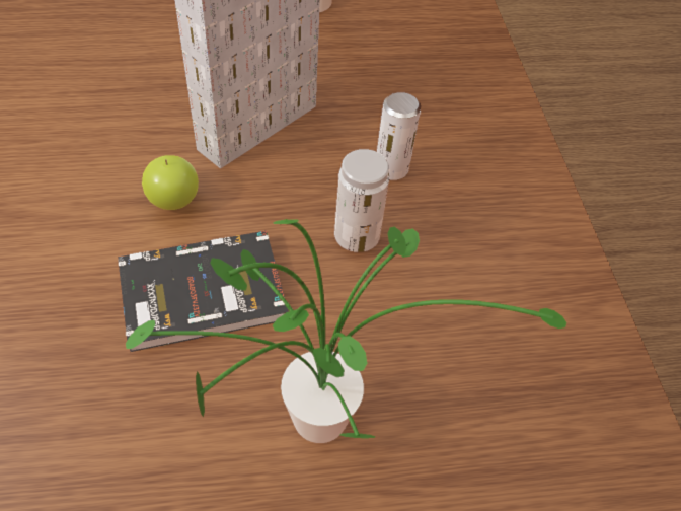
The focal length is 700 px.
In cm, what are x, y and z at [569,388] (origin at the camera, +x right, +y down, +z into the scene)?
(28.6, 16.7, 88.6)

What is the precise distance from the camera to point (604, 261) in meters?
1.01

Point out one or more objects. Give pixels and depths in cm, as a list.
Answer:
- jar [361,200]: 90.3 cm
- book [197,290]: 92.0 cm
- can [398,132]: 100.1 cm

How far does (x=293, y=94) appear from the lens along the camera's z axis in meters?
1.11

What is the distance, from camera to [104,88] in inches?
46.30

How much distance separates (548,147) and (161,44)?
698 millimetres

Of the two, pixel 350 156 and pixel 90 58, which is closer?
pixel 350 156

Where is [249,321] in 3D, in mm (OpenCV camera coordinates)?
(-117, 86, 904)

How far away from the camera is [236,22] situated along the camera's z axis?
3.005ft

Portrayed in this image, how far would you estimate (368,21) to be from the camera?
133.0 cm

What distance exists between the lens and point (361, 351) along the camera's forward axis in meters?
0.60

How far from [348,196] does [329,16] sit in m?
0.57

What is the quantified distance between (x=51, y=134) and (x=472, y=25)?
30.93 inches

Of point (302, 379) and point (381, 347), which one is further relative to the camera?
point (381, 347)

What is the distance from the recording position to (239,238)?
97.6 cm

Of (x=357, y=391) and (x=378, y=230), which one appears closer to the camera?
(x=357, y=391)

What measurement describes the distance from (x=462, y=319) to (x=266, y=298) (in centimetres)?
26.2

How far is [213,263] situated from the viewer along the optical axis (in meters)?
0.52
